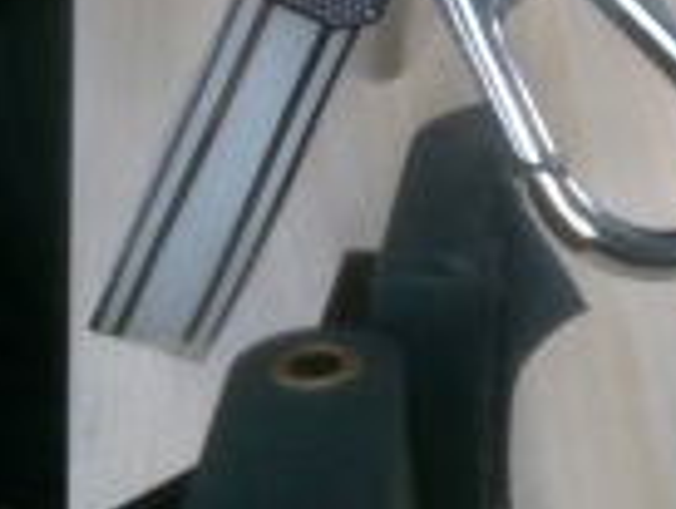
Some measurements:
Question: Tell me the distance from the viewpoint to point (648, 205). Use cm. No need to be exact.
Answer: I'd say 18 centimetres.

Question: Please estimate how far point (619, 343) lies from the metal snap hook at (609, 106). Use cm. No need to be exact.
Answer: Close to 4 centimetres.

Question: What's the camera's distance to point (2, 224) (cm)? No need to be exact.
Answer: Close to 31 centimetres.

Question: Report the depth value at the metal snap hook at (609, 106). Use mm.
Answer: Approximately 186 millimetres.

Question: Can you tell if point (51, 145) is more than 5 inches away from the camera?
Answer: yes

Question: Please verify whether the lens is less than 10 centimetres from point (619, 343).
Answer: no

